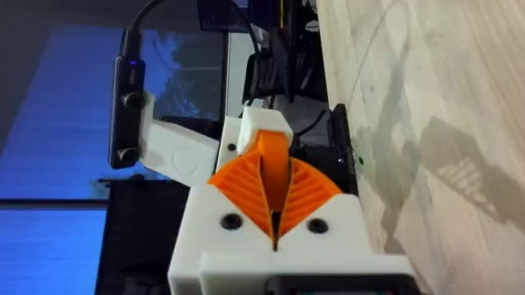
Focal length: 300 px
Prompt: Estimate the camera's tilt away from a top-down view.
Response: 83 degrees.

